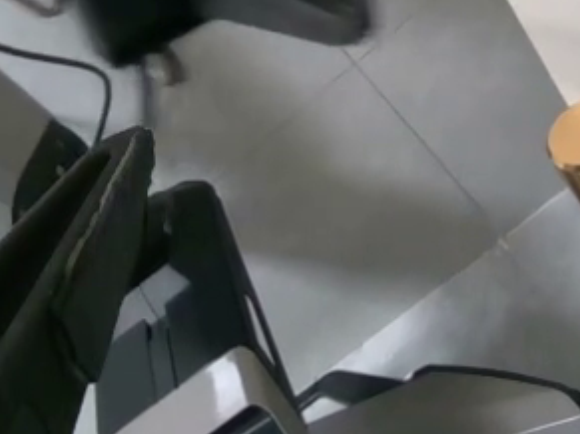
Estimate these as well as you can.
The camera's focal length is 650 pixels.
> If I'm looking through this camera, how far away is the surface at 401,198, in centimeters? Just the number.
80.0
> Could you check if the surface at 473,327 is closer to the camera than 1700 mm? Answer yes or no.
Yes.
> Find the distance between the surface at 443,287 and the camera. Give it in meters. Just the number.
0.931
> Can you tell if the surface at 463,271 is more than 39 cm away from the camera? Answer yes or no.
Yes.
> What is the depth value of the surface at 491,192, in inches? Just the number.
32.0
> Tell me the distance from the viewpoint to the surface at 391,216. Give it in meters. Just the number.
0.818
